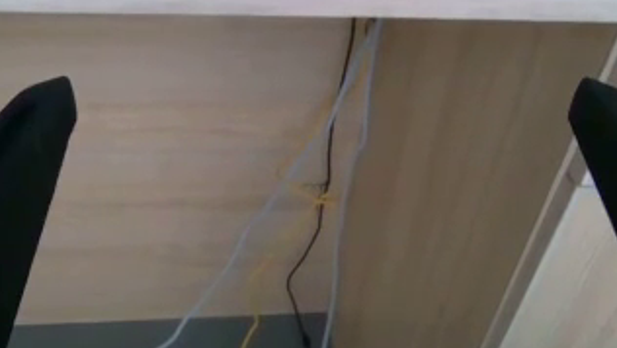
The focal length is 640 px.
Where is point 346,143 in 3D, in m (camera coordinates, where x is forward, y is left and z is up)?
(1.000, -0.055, 0.045)

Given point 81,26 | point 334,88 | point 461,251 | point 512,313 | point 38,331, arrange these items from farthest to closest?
point 38,331 → point 334,88 → point 81,26 → point 461,251 → point 512,313

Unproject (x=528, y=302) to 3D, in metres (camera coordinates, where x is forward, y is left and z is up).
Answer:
(0.566, -0.185, -0.109)

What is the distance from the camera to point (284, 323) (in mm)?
1263

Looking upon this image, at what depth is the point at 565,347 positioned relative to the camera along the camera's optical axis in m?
0.615

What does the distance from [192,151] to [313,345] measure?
18.62 inches

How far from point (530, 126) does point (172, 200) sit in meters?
0.686

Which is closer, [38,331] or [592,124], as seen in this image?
[592,124]

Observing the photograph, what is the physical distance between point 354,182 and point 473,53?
444mm

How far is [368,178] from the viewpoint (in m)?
0.958

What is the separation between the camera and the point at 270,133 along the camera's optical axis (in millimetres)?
991

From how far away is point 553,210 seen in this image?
506 mm

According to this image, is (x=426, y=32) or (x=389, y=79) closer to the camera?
(x=426, y=32)

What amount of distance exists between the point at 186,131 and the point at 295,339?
0.494 m

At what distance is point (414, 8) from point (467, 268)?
36.5 cm

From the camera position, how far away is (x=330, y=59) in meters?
0.909

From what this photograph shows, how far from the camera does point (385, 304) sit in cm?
90.7

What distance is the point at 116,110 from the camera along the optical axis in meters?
0.929

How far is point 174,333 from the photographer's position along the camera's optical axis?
1225 mm

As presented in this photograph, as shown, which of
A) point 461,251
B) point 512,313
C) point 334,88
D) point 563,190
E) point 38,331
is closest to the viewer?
point 563,190

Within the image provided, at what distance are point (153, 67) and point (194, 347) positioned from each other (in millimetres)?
579

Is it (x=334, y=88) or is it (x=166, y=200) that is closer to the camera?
(x=334, y=88)

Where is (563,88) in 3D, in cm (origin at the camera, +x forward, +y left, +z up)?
(47.5, -18.5, 6.2)
